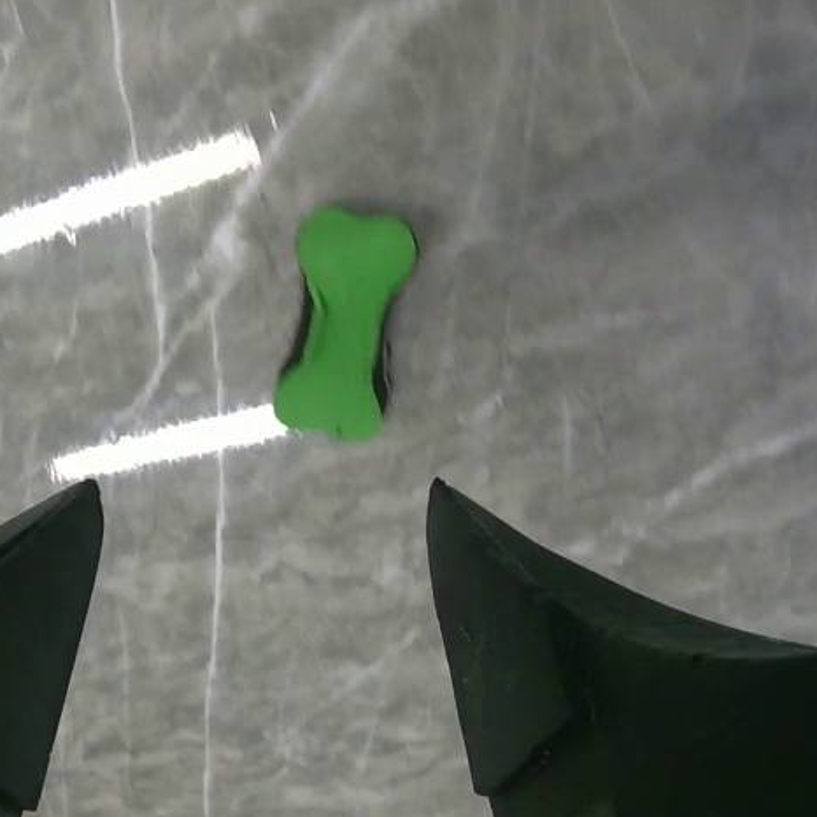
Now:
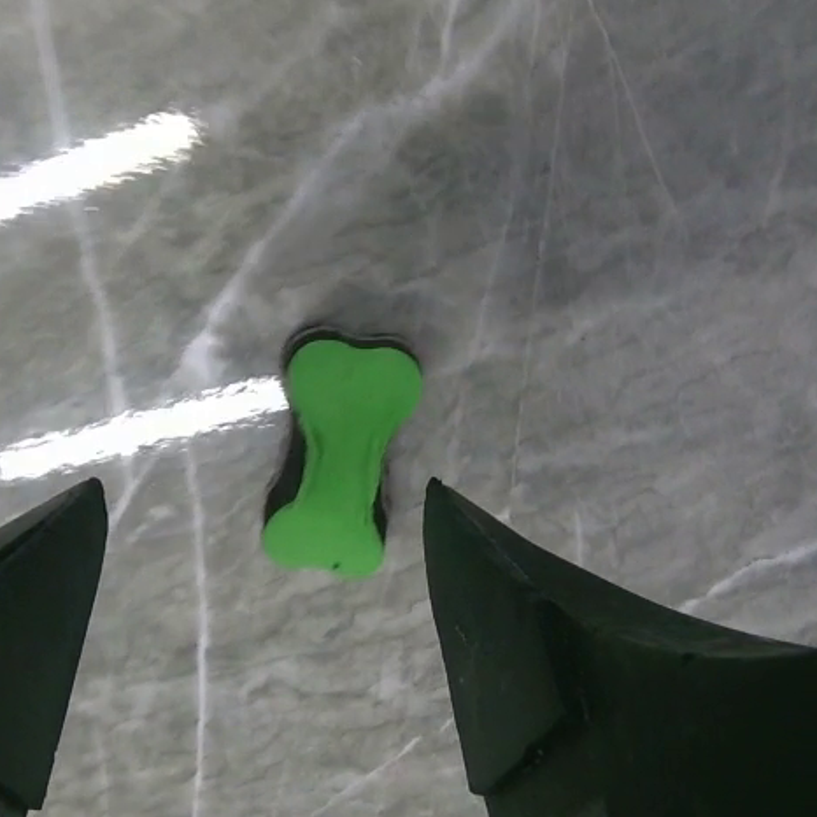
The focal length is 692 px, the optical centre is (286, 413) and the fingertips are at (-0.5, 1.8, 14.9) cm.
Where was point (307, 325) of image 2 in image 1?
[319, 207]
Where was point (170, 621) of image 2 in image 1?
[192, 499]
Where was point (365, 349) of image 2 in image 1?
[367, 219]
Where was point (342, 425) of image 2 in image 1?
[345, 289]
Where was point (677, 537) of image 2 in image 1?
[660, 425]
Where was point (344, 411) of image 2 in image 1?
[347, 276]
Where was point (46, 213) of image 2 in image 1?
[101, 104]
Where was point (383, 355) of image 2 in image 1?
[382, 223]
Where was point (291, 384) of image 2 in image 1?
[301, 250]
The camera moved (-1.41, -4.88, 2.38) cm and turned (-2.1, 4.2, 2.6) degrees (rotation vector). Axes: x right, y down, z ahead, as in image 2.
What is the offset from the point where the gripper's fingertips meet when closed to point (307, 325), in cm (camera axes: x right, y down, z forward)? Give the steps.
In image 1: (319, 207)
Lens distortion: small
Without the rotation = (319, 207) rotated by (2.1, -4.2, -2.6) degrees = (258, 179)
Parallax in y = 179 - 325 = -146 px
Pixels from centre = 179 - 413 = -234 px
Depth = (focal length × move down - pixels from centre × move ahead) / parallax = (692 × (-4.88) - (-234) × 2.38) / (-146) = (-3376.96 - (-556.92)) / (-146) = -2820.04 / (-146) = 19.3 cm
Right of the camera = (x - centre x) × depth / focal length = (307 - 286) × 19.3 / 692 = 0.6 cm
Down from the camera = (y - centre y) × depth / focal length = (325 - 413) × 19.3 / 692 = -2.5 cm
From the fingertips = (right, down, depth) - fingertips = (0.6, -2.5, 19.3) - (-0.5, 1.8, 14.9) = (1.1, -4.3, 4.4) cm
Between the fingers? no
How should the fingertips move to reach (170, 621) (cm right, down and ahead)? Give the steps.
In image 1: (192, 499)
Lens distortion: small
Without the rotation = (192, 499) rotated by (2.1, -4.2, -2.6) degrees = (144, 480)
Parallax in y = 480 - 621 = -141 px
Pixels from centre = 480 - 413 = 67 px
Depth = (focal length × move down - pixels from centre × move ahead) / parallax = (692 × (-4.88) - 67 × 2.38) / (-141) = (-3376.96 - 159.46) / (-141) = -3536.42 / (-141) = 25.1 cm
Right of the camera = (x - centre x) × depth / focal length = (170 - 286) × 25.1 / 692 = -4.2 cm
Down from the camera = (y - centre y) × depth / focal length = (621 - 413) × 25.1 / 692 = 7.5 cm
From the fingertips = (right, down, depth) - fingertips = (-4.2, 7.5, 25.1) - (-0.5, 1.8, 14.9) = (-3.7, 5.7, 10.2) cm
Between the fingers? no
